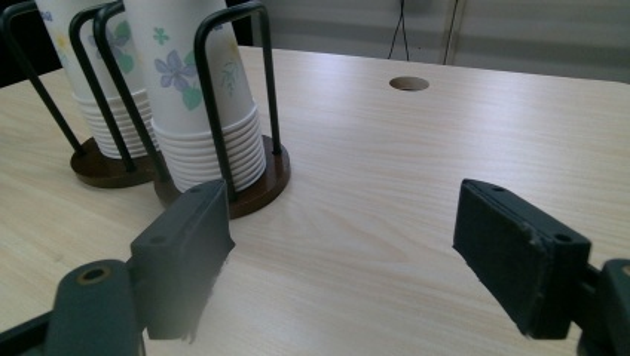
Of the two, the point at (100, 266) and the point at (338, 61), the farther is the point at (338, 61).
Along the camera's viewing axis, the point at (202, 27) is 16.3 cm out.
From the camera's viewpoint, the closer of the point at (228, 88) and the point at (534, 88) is the point at (228, 88).
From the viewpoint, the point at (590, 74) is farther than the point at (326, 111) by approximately 94.8 cm.
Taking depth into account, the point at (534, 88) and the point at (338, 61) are 26.0 cm apart.
